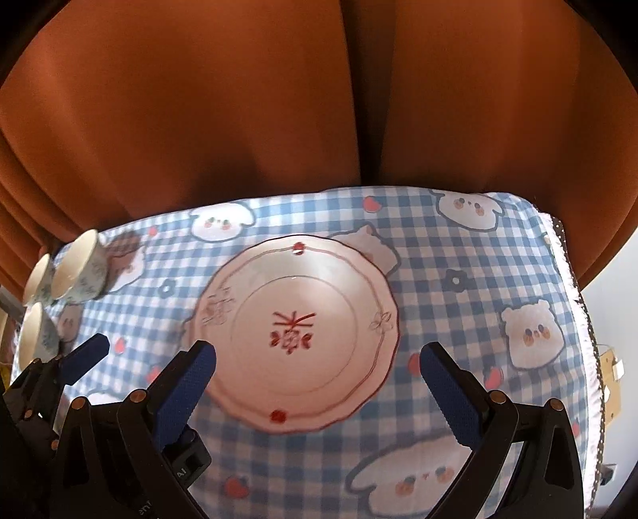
Q: I want to know how far the pink plate at (295,335) is from the camera. Answer in mm.
A: Its depth is about 213 mm.
Q: What distance separates the checked tablecloth at (459,319) from the camera (mm)?
A: The camera is 207 mm from the checked tablecloth at (459,319).
Q: Tell me if pixel (491,329) is nearer to the camera than 300 mm. Write 1 for yes and 0 for no.
A: 1
Q: From the pink plate at (295,335), how far is the checked tablecloth at (459,319) (mm)?
A: ~157 mm
Q: In terms of distance from the camera, does pixel (207,288) exceed pixel (329,159)? Write 1 for yes and 0 for no.
A: 0
